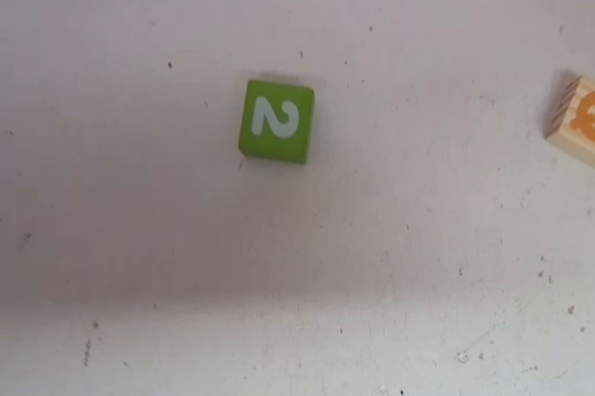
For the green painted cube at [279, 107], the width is 2.9 centimeters.
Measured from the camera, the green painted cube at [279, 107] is 21.0 centimeters away.
